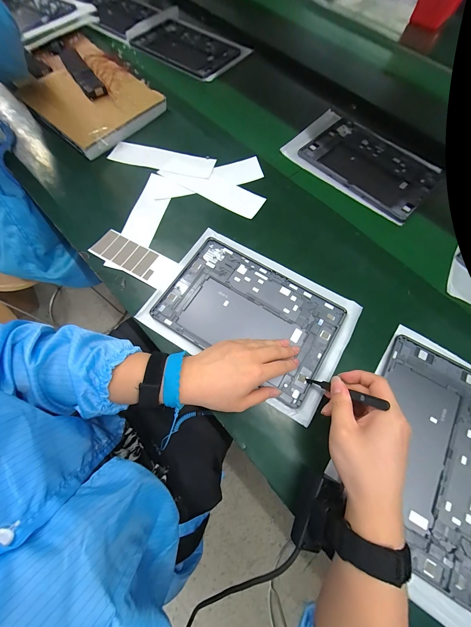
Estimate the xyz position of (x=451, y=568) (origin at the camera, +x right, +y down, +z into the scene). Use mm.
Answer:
(239, 282, 254)

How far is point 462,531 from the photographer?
26.6 centimetres

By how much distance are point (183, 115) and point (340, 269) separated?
1.680 feet

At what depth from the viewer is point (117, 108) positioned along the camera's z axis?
0.485 metres

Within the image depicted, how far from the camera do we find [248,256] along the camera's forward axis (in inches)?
15.16

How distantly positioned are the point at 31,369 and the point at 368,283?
0.457 metres

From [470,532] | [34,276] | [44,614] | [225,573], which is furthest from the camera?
[225,573]

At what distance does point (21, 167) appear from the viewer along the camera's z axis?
0.485 m

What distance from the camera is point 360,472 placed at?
21.0 cm

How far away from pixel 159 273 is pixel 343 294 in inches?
11.76

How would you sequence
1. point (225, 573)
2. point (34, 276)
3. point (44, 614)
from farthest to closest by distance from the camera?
point (225, 573) → point (34, 276) → point (44, 614)

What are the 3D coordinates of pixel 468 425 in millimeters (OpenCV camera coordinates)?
(308, 149, 303)

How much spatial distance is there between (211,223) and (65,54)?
65.0cm

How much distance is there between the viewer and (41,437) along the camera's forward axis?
0.636 ft

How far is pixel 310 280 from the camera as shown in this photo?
0.370 metres

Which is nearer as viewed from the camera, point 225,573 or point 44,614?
point 44,614

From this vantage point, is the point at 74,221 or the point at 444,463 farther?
the point at 74,221

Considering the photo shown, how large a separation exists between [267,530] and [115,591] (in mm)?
935

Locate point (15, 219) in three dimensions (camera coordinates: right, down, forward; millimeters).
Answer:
(-489, -209, 508)

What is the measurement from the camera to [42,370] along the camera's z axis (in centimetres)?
24.9

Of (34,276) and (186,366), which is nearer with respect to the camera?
(186,366)

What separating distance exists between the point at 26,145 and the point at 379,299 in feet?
2.566

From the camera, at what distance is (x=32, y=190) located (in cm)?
46.5
